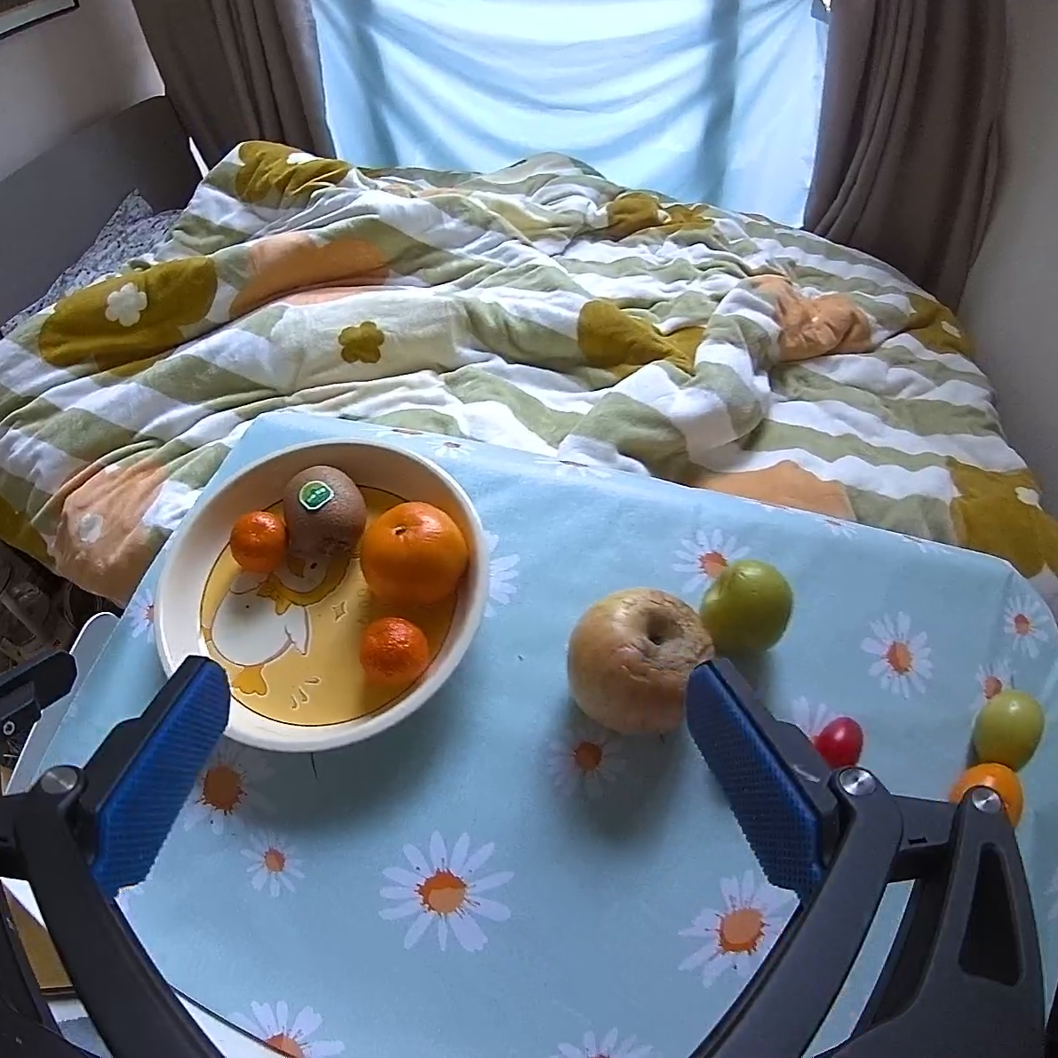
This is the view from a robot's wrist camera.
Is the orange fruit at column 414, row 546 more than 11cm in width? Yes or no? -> no
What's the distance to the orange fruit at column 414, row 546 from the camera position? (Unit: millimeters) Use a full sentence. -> The range from the camera to the orange fruit at column 414, row 546 is 278mm.
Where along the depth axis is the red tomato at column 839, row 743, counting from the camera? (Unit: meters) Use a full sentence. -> The depth of the red tomato at column 839, row 743 is 0.212m.
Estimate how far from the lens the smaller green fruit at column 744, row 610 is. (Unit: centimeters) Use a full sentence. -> The camera is separated from the smaller green fruit at column 744, row 610 by 24.6cm.
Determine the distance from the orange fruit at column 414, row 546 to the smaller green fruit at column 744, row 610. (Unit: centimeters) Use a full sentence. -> Going straight from the orange fruit at column 414, row 546 to the smaller green fruit at column 744, row 610 covers 17.4cm.
